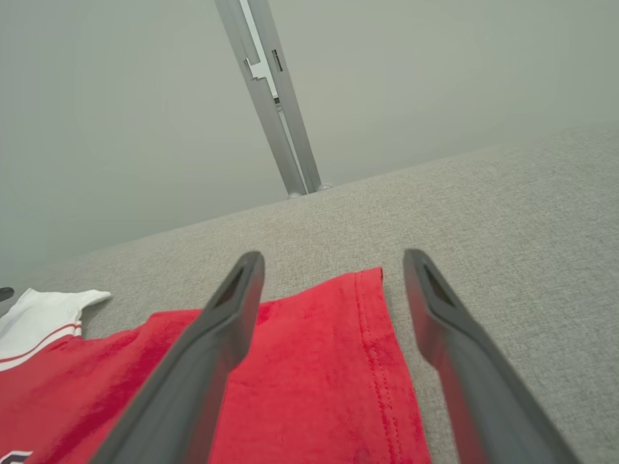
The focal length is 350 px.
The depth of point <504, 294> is 21 cm.
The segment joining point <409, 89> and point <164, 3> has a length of 43 cm.
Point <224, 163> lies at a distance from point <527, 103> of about 58 cm.
